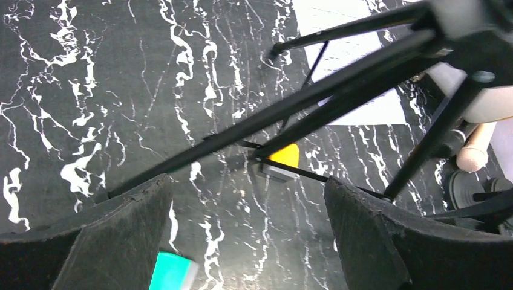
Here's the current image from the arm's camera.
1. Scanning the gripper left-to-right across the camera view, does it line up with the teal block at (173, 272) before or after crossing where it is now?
Before
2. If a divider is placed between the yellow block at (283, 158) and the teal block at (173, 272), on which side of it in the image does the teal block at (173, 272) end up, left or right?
Left
